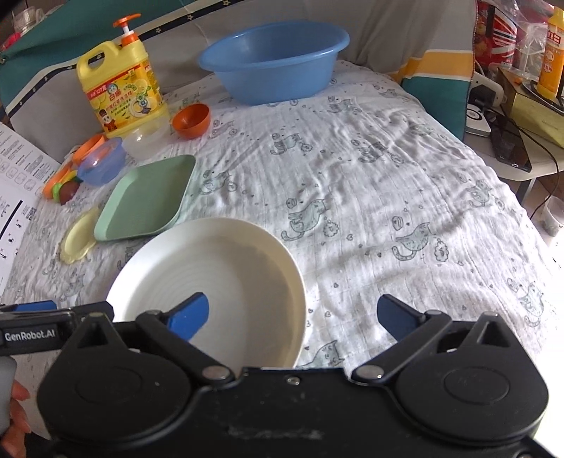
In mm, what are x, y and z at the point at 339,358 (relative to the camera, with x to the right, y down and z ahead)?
(33, 86, 163)

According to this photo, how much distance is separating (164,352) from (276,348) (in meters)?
0.117

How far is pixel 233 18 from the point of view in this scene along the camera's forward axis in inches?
16.81

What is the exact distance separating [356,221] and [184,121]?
0.339 m

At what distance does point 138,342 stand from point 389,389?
8.1cm

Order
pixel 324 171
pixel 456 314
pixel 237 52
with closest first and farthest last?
pixel 456 314, pixel 324 171, pixel 237 52

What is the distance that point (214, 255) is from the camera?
0.748 feet

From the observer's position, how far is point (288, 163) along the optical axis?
301mm

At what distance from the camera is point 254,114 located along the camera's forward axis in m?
0.394

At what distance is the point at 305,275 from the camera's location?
20.5 centimetres

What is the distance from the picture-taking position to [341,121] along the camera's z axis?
0.347 meters

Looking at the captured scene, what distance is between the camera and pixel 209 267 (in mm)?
224

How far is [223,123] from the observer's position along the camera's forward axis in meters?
0.399

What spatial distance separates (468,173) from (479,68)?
57.1 centimetres

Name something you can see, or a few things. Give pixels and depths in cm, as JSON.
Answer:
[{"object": "plate", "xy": [208, 278], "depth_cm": 21.8}]

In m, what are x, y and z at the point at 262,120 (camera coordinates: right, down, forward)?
(-0.047, -0.176, 0.381)

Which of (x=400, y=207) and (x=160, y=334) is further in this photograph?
(x=400, y=207)
